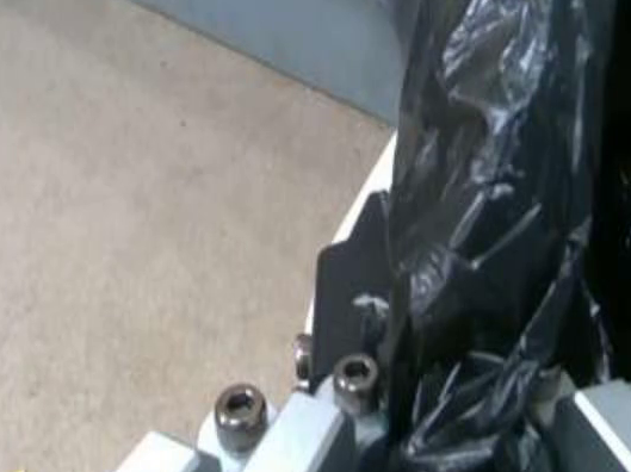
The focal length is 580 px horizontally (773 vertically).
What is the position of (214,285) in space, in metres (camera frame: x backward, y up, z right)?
(-0.629, -0.040, -0.107)

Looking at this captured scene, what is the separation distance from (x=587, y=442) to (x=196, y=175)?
26.97 inches

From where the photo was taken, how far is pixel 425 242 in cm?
9.6

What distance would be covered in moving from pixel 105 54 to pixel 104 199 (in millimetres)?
280

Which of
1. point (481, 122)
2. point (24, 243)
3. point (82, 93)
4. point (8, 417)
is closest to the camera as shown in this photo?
point (481, 122)

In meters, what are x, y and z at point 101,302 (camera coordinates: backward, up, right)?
(-0.641, -0.054, -0.230)

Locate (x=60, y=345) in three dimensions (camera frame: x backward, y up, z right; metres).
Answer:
(-0.618, -0.086, -0.265)

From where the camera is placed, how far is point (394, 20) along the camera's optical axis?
1.974ft

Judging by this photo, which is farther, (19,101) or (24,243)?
(19,101)

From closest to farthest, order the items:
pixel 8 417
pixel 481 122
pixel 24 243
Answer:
pixel 481 122
pixel 8 417
pixel 24 243

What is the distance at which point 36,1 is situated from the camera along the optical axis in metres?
1.08

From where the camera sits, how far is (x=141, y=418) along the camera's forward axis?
1.808ft

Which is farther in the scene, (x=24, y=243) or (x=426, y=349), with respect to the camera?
(x=24, y=243)

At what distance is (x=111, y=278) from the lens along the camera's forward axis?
0.66 meters

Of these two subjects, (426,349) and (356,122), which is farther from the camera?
(356,122)

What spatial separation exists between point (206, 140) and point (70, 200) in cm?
18.0

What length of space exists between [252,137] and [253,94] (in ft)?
0.24

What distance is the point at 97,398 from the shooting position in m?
0.57

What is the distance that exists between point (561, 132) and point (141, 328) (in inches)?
22.54

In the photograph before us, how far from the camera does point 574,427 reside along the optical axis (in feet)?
0.29

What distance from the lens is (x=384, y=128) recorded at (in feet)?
2.41

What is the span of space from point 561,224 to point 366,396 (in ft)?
0.12

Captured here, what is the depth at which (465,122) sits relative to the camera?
96 mm
